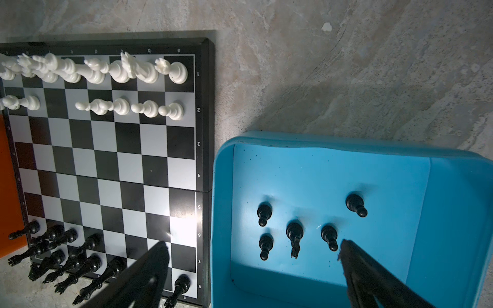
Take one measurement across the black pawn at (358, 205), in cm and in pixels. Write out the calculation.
Real size ≈ 2.1 cm
Edges: (347, 198), (367, 211)
Apparent size = √((367 - 347)² + (211 - 198)²) = 24 px
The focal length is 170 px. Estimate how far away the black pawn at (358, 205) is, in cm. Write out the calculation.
Distance from the camera = focal length · real size / apparent size = 170 · 2.1 / 24 = 14.9 cm
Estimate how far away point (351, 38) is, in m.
0.15
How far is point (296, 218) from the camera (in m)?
0.18
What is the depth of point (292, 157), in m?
0.18
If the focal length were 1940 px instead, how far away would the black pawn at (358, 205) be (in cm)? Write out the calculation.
Distance from the camera = focal length · real size / apparent size = 1940 · 2.1 / 24 = 169.8 cm
